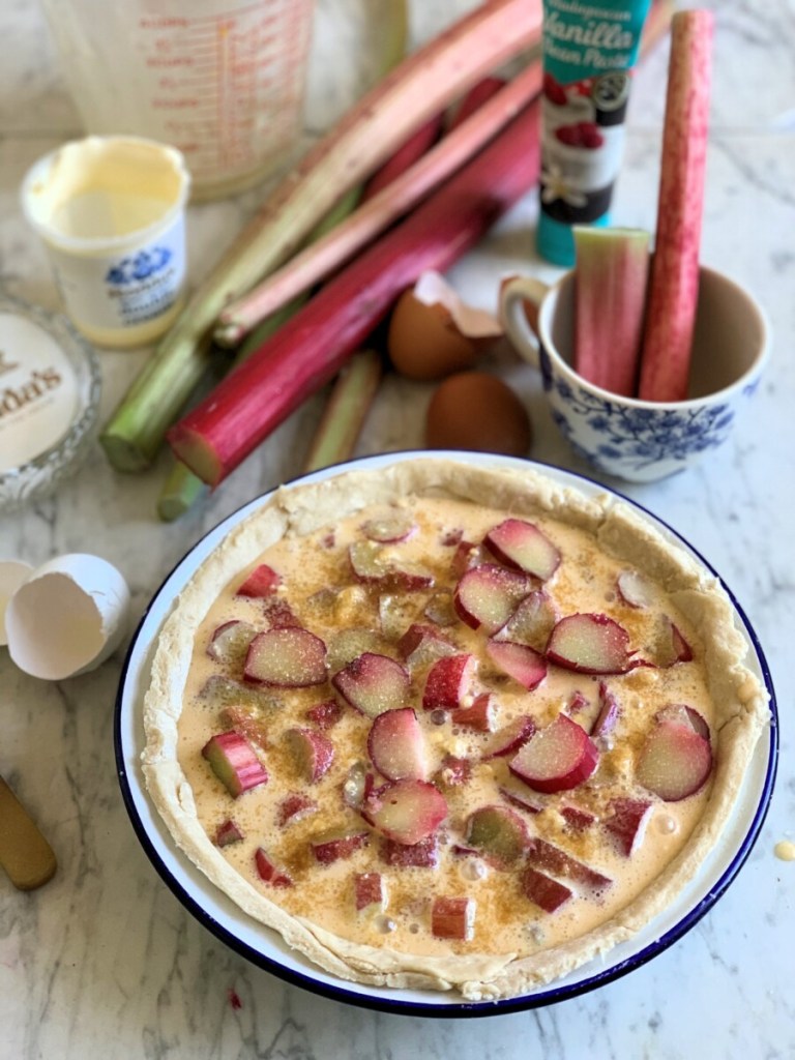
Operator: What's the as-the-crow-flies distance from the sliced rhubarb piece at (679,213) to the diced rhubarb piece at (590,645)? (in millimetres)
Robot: 211 mm
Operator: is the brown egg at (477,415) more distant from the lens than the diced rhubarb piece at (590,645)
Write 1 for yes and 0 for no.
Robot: 1
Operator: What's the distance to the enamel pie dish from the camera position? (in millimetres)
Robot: 673 mm
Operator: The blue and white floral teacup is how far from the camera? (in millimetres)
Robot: 753 mm
